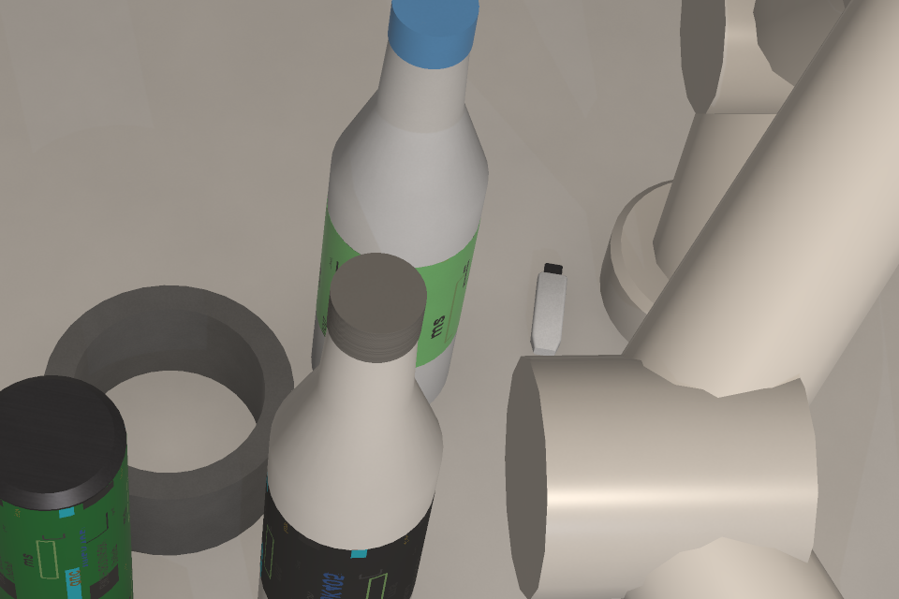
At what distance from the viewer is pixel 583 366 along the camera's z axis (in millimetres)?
548

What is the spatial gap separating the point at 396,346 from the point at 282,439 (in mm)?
81

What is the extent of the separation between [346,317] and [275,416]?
94 millimetres

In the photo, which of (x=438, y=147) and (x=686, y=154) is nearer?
(x=438, y=147)

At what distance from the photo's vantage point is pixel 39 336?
34.59 inches

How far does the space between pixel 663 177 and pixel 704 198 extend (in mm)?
130

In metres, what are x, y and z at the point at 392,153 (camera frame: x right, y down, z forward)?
(-0.020, -0.053, 0.741)

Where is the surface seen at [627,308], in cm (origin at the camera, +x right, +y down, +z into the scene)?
(7.7, 0.4, 89.1)

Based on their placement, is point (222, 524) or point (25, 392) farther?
point (222, 524)

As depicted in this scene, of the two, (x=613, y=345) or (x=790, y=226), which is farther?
(x=613, y=345)

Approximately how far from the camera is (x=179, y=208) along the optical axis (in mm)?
924

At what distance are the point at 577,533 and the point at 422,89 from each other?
0.232 meters

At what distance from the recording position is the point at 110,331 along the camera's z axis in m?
0.832

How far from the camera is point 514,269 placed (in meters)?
0.925

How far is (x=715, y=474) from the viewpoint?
53.3 cm

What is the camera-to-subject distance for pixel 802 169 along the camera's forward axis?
55.4cm

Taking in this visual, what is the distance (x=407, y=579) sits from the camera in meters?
0.758
